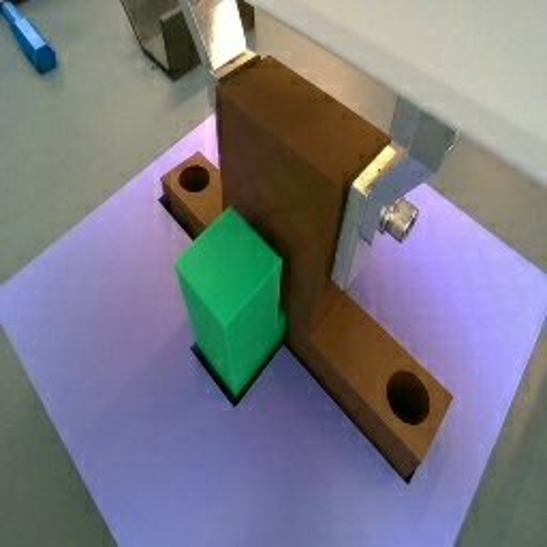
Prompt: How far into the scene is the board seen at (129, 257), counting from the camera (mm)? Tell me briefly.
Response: 195 mm, roughly.

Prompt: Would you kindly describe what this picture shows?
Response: A robot gripper with metal fingers holds a brown part with two holed ends, beside a green block on a purple-blue sheet, with a few other items in the background.

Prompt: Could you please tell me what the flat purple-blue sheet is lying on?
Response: It is lying on a grey surface.

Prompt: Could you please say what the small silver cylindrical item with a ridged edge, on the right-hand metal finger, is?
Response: It is a metal bolt.

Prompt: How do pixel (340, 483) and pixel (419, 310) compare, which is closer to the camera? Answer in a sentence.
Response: That's pixel (340, 483).

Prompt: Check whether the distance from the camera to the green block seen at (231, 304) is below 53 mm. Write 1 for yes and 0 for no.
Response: 0

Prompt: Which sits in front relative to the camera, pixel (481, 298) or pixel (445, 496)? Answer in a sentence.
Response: Pixel (445, 496) is in front.

